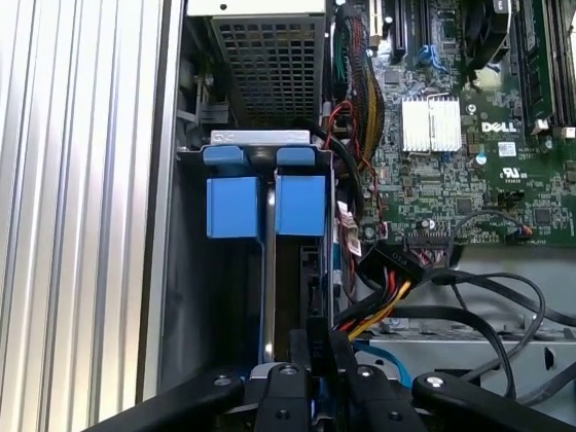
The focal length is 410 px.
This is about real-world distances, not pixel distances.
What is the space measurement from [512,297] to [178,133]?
26.2cm

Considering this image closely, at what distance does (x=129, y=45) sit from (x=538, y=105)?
0.35m

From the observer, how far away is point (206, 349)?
23.9cm

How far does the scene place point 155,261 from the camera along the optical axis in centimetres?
16.4

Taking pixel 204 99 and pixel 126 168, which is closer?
pixel 204 99

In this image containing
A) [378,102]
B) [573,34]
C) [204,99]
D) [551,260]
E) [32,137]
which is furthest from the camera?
[32,137]

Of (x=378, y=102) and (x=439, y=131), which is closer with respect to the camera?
(x=378, y=102)

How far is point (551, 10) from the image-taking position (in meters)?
0.32

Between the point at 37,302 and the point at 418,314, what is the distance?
309 mm

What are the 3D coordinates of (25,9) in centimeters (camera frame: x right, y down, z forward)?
(-24.6, -19.3, 38.5)

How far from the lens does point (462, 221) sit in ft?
0.98

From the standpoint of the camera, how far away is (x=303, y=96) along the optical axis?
257mm

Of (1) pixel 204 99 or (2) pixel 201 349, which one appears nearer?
(1) pixel 204 99

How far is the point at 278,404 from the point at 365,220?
8.93 inches

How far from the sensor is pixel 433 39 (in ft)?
1.10

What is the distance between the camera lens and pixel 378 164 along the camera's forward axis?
0.32 meters

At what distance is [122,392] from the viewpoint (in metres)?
0.32

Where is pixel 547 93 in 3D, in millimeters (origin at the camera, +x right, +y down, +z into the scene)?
(188, -89, 295)

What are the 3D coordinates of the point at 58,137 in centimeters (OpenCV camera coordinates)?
(-20.5, -7.0, 36.3)

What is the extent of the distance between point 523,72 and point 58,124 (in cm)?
39.5

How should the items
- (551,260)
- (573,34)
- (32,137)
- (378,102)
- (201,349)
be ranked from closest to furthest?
1. (201,349)
2. (378,102)
3. (551,260)
4. (573,34)
5. (32,137)

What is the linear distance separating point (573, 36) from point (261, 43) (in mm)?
280

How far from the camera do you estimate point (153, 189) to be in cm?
17.0
